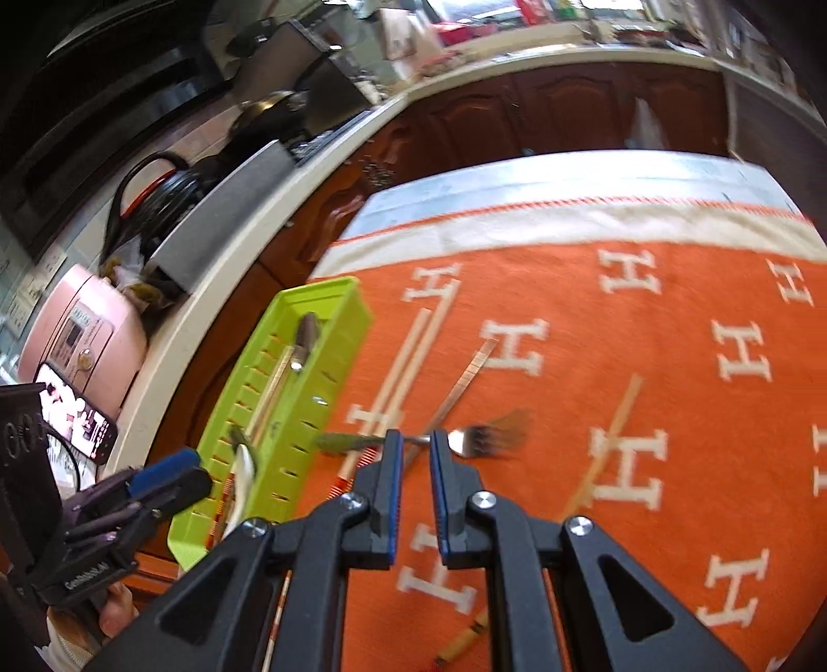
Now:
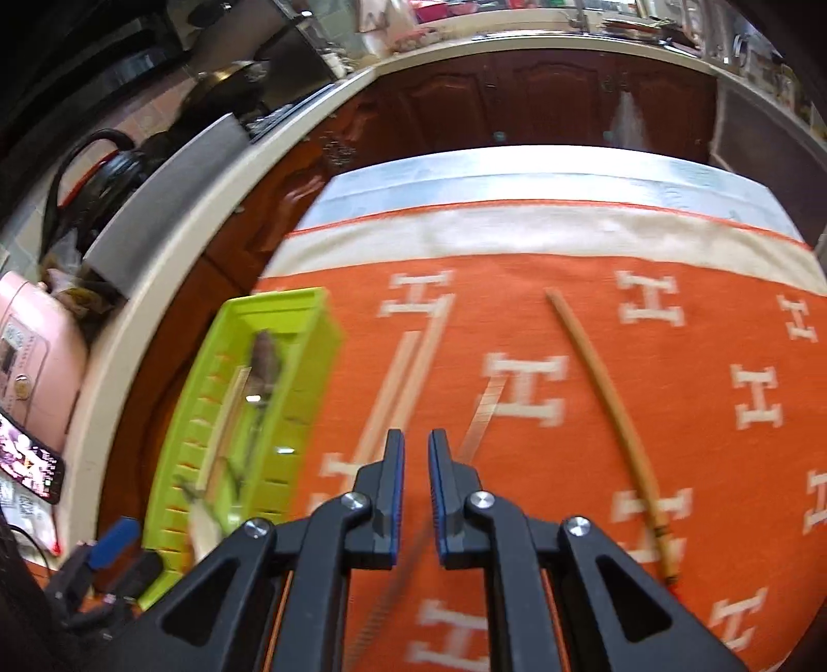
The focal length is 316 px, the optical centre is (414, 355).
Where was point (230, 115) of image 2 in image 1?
[277, 141]
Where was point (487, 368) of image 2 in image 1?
[482, 333]
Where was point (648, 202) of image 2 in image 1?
[634, 194]
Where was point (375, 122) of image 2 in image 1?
[410, 145]
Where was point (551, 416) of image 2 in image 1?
[532, 367]
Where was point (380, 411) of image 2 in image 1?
[395, 370]
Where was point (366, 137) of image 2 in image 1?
[402, 159]
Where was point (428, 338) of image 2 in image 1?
[438, 314]
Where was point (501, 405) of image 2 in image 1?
[490, 360]
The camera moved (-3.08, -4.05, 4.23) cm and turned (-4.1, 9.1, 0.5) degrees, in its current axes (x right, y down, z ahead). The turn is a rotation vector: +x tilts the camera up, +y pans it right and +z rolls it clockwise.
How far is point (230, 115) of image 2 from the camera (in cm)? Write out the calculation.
Same point in image 1: (277, 141)
Lens distortion: too large to triangulate
Estimated depth: about 35.3 cm
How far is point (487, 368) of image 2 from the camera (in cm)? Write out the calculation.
Same point in image 1: (482, 333)
Lens distortion: small
Without the rotation = (482, 333) rotated by (4.1, -9.1, -0.5) degrees = (431, 310)
Disparity in y = 310 - 368 = -58 px
Pixels from centre = 310 - 355 = -45 px
Depth = (focal length * move down - pixels from centre * move ahead) / disparity = (316 * (-4.05) - (-45) * 4.23) / (-58) = (-1279.8 - (-190.35)) / (-58) = -1089.45 / (-58) = 18.8 cm
